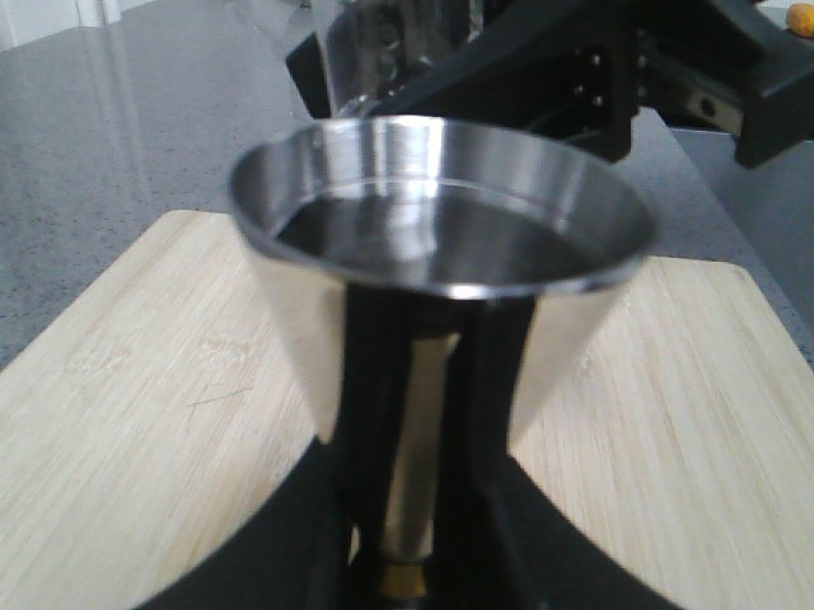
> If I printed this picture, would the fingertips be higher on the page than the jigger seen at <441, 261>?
Nope.
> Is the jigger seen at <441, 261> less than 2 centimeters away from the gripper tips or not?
Nope.
